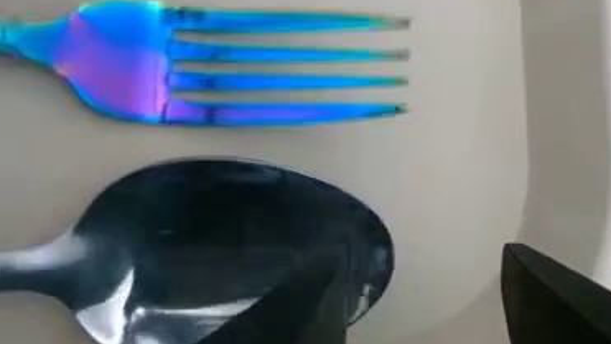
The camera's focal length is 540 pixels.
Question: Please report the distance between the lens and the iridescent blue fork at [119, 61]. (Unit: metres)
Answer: 0.107 metres

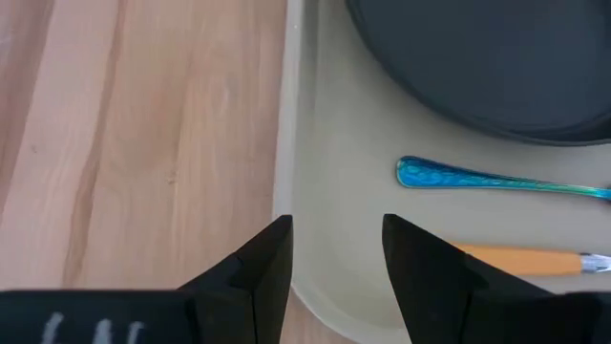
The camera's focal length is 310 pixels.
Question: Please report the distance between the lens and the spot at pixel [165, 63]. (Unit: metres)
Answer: 0.203 metres

